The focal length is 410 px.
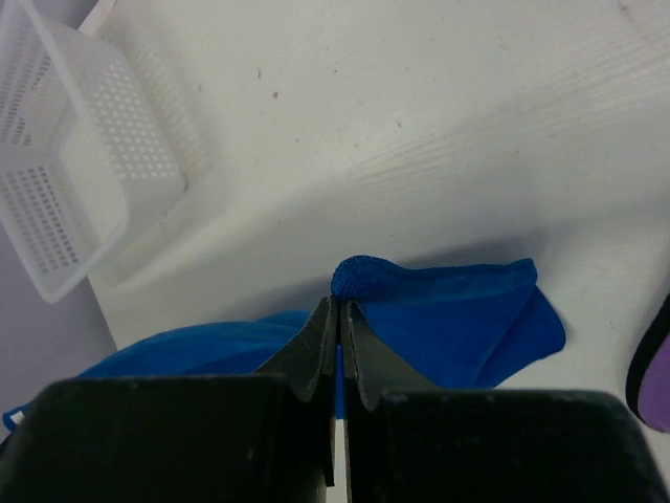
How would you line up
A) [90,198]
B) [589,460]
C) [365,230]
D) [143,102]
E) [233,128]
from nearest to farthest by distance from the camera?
[589,460] → [365,230] → [233,128] → [143,102] → [90,198]

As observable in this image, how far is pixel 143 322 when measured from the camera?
0.671 metres

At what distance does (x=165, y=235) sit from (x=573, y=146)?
492mm

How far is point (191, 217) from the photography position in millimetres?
517

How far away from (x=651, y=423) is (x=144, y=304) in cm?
64.6

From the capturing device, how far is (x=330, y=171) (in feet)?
1.238

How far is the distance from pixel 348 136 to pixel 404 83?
2.63 inches

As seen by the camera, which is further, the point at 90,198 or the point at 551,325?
the point at 90,198

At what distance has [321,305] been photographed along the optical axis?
0.441 ft

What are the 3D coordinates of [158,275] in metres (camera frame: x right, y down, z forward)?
(-0.271, 0.025, 0.601)

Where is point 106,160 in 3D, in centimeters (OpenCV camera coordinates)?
(-23.0, -9.4, 39.6)

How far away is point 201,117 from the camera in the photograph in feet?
1.487

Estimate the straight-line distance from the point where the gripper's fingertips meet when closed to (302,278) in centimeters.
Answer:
29.2

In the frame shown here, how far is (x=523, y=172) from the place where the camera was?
0.285 metres

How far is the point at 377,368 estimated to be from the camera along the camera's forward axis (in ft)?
0.277

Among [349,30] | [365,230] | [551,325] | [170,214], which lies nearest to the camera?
[551,325]

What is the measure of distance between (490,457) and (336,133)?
0.354 meters

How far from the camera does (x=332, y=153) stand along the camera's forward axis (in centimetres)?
37.0

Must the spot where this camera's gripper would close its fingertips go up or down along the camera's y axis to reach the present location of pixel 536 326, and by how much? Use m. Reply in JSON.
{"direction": "down", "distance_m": 0.032}

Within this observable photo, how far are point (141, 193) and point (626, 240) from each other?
42.6 cm

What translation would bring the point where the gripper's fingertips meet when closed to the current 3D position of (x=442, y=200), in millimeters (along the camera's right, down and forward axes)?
(79, -63, 176)

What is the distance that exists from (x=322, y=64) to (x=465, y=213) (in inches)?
6.86

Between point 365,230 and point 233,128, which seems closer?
point 365,230

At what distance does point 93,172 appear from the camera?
0.615 meters

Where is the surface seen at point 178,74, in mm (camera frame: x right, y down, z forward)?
(-183, -203, 454)

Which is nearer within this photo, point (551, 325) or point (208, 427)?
point (208, 427)

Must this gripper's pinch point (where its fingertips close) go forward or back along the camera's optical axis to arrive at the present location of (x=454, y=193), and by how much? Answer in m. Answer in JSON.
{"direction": "forward", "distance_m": 0.168}
